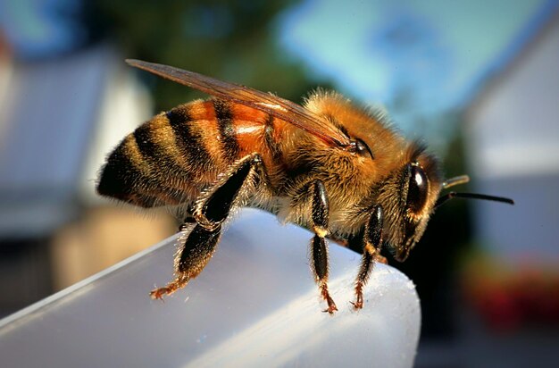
> What is the true length of the bee at pixel (279, 174), not its size in pixels? Use a full sentence.
The length of the bee at pixel (279, 174) is about 0.6 inches.
> the depth at the bee at pixel (279, 174)? Use a full sentence.
Looking through the camera, the bee at pixel (279, 174) is about 1.7 inches away.
